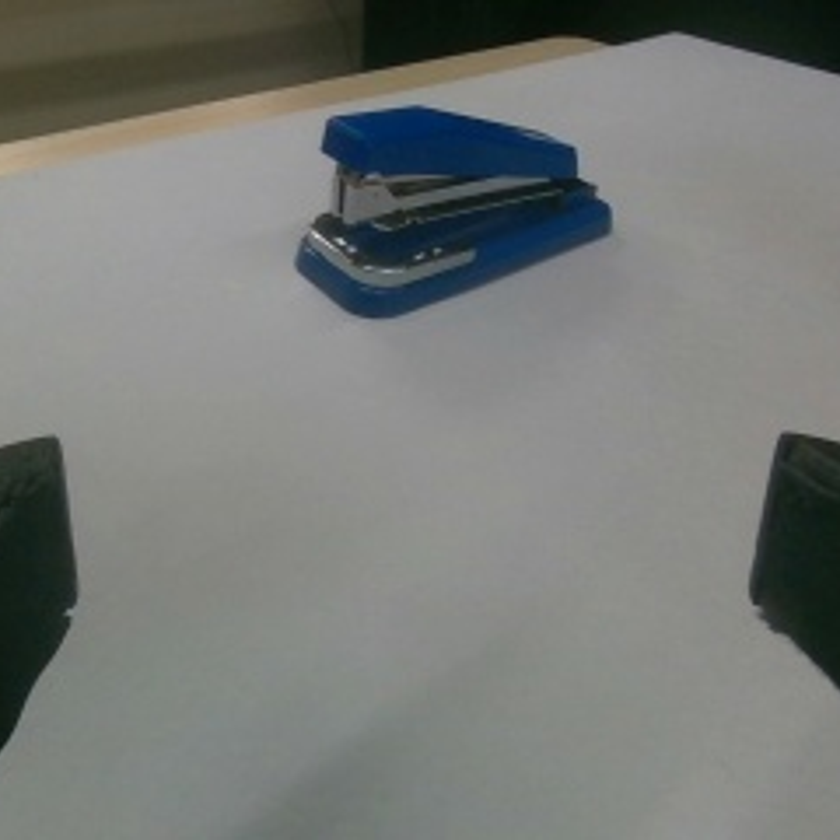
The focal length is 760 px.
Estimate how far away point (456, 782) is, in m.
0.147
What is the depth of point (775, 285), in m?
0.294
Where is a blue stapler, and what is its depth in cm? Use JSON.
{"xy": [463, 201], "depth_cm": 28.9}
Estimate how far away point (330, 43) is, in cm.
171.3
